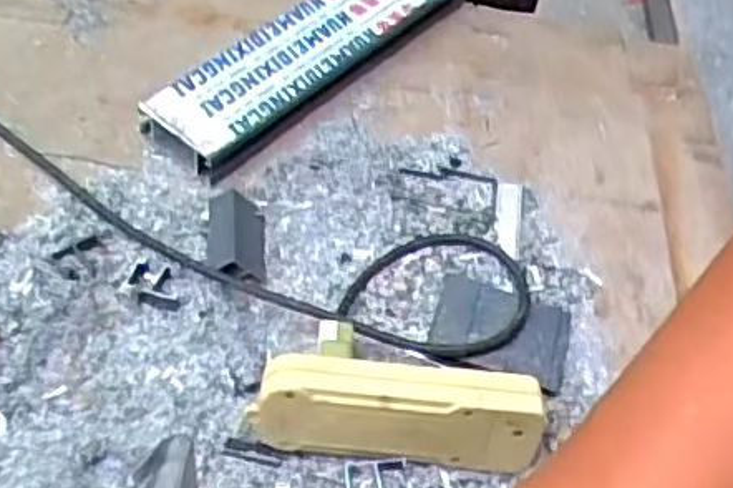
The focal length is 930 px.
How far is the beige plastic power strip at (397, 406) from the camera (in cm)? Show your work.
Endpoints: (256, 399), (545, 427)
Physical size ≈ 17.2 cm
Size in pixels = sqrt((545 - 256)^2 + (427 - 399)^2) = 290 px
Distance = focal length * physical size / size in pixels = 930 * 17.2 / 290 = 55.2 cm
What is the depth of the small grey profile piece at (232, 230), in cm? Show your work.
Endpoints: (234, 189), (236, 277)
Physical size ≈ 6.1 cm
Size in pixels = sqrt((236 - 234)^2 + (277 - 189)^2) = 88 px
Distance = focal length * physical size / size in pixels = 930 * 6.1 / 88 = 64.5 cm
